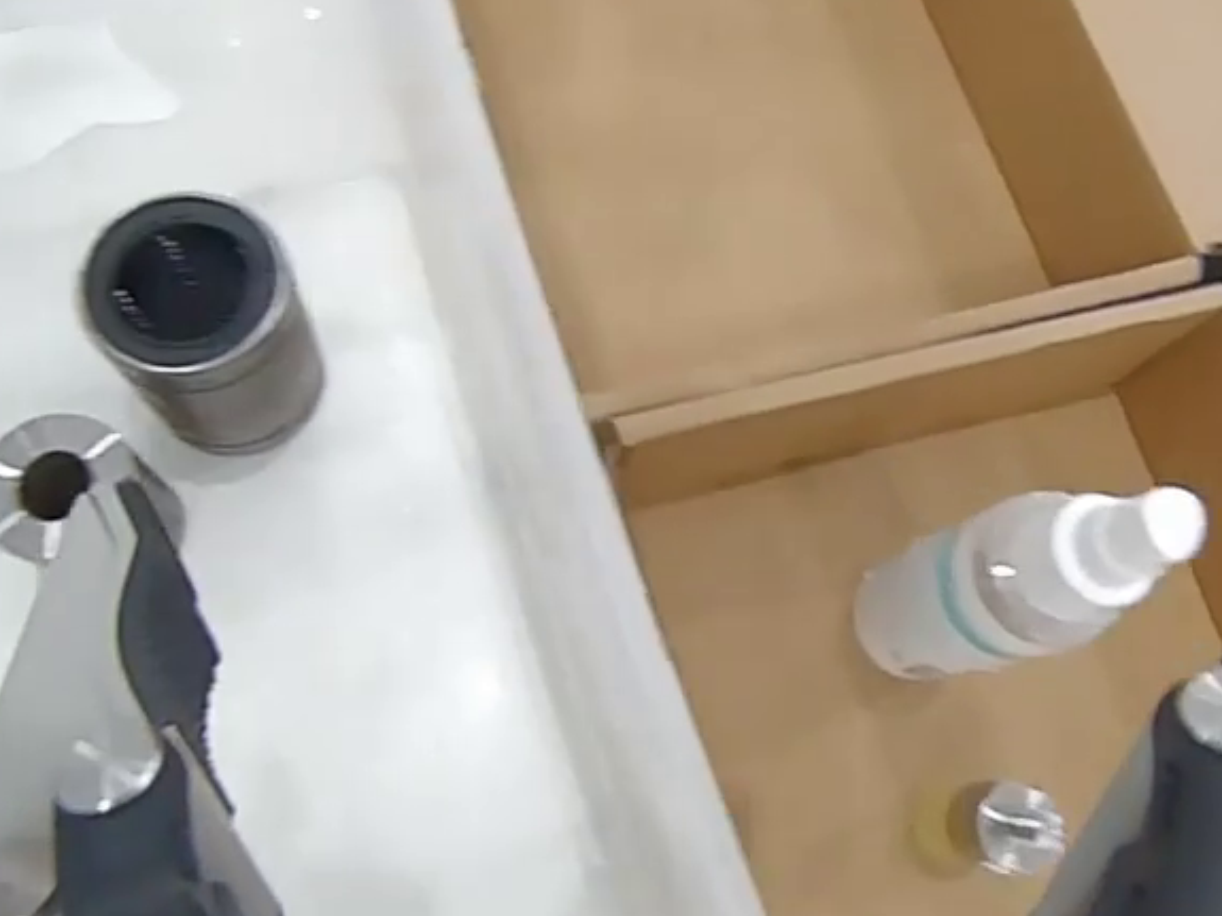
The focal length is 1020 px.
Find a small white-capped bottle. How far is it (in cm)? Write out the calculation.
Pixel: (1029, 577)
Endpoints: (1012, 498), (1050, 652)
Size in the image = sqrt((1050 - 1012)^2 + (652 - 498)^2) = 159 px
Real size: about 3.9 cm
Distance = focal length * real size / size in the image = 1020 * 3.9 / 159 = 25.0 cm
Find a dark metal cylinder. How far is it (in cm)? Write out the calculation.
Pixel: (188, 296)
Endpoints: (122, 217), (301, 424)
Size in the image = sqrt((301 - 122)^2 + (424 - 217)^2) = 274 px
Real size: about 7.4 cm
Distance = focal length * real size / size in the image = 1020 * 7.4 / 274 = 27.5 cm
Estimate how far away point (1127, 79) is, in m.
0.348
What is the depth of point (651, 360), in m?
0.343
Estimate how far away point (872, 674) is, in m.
0.324
